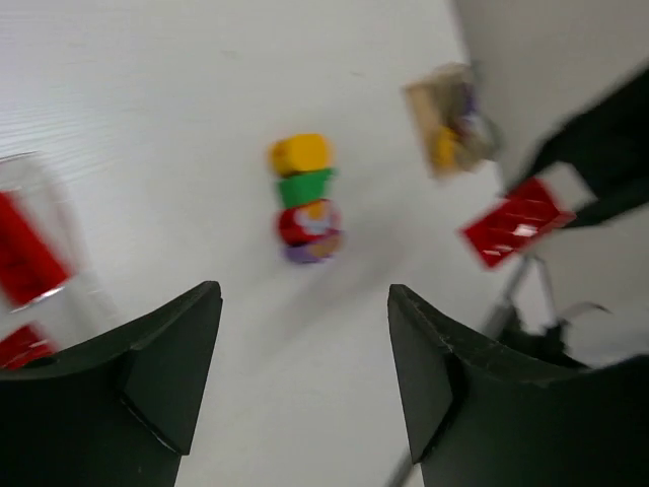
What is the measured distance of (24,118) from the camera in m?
0.266

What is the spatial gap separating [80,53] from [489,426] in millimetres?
354

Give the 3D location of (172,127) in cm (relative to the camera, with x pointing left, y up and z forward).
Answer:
(12.4, 10.3, 34.1)

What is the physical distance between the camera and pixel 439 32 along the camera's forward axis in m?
0.730

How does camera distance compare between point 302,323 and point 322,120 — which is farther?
point 322,120

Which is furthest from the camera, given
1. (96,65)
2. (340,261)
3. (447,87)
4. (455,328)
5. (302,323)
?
(447,87)

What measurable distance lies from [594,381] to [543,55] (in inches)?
37.77

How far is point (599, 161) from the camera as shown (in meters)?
0.284

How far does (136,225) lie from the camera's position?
1.023 feet

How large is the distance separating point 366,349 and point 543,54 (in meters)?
0.719

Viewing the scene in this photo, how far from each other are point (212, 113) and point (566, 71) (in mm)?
761

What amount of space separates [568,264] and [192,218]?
3.062 feet

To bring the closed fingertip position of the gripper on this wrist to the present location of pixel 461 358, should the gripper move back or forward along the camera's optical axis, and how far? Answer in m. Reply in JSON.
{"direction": "back", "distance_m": 0.071}

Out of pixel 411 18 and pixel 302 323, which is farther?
pixel 411 18

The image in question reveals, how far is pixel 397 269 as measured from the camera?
0.558 m

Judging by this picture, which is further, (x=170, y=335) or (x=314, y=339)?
(x=314, y=339)

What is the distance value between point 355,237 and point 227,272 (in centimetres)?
19.1

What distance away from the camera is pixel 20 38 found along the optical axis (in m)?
0.269

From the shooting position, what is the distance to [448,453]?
81 mm

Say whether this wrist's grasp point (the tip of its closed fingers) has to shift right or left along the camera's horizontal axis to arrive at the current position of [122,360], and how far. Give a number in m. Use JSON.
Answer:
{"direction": "left", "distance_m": 0.033}

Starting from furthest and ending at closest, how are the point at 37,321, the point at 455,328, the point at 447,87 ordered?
1. the point at 447,87
2. the point at 37,321
3. the point at 455,328

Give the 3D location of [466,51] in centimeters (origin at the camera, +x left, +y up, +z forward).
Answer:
(-33.6, 43.9, 88.3)

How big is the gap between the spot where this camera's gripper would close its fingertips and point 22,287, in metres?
0.195

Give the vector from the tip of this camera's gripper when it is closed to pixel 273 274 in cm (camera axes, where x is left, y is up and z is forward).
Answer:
(3.9, -1.1, 25.4)

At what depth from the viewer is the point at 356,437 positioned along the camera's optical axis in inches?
18.44

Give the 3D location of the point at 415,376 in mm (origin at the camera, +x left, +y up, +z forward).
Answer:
(-27, -35, 107)

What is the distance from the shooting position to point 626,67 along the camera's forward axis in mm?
728
